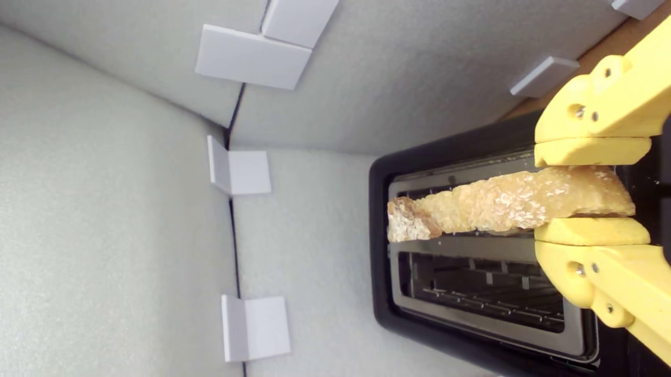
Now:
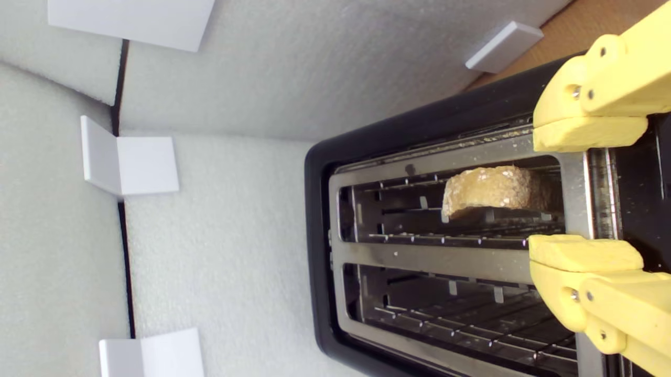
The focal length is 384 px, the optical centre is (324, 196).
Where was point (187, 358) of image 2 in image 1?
[278, 317]
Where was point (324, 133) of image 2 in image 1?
[385, 148]
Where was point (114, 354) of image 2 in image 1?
[230, 306]
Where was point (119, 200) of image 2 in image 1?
[230, 198]
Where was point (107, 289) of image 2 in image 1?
[224, 261]
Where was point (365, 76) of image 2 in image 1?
[422, 102]
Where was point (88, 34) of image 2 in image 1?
[219, 78]
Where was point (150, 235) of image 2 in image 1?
[251, 225]
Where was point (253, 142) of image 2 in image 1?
[327, 155]
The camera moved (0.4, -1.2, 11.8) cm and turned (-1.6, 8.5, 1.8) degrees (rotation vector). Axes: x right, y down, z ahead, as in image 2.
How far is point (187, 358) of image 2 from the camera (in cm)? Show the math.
Match in image 1: (278, 317)
Lens distortion: small
With the camera's turn undone = (278, 317) rotated by (1.6, -8.5, -1.8) degrees = (223, 311)
Parallax in y = 311 − 358 = -47 px
Pixels from centre = 311 − 196 = 115 px
Depth = (focal length × move down − pixels from centre × move ahead) / parallax = (384 × (-1.2) − 115 × 11.8) / (-47) = (-460.8 − 1357) / (-47) = -1817.8 / (-47) = 38.7 cm
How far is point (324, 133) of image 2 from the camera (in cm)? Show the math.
Match in image 1: (385, 148)
Lens distortion: small
With the camera's turn undone = (385, 148) rotated by (1.6, -8.5, -1.8) degrees = (326, 137)
Parallax in y = 137 − 133 = 4 px, too small to triangulate
Estimated depth ≈ 60.7 cm
